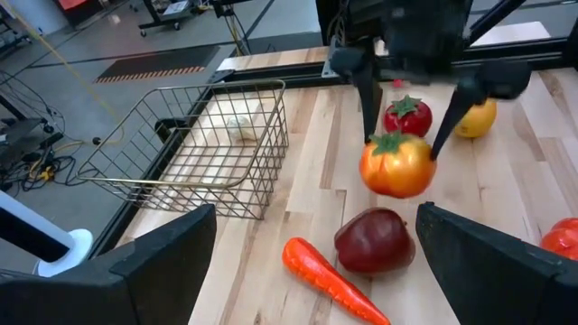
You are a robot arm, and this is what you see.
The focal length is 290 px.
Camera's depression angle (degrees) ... 45
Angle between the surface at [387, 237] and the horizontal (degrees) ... 25
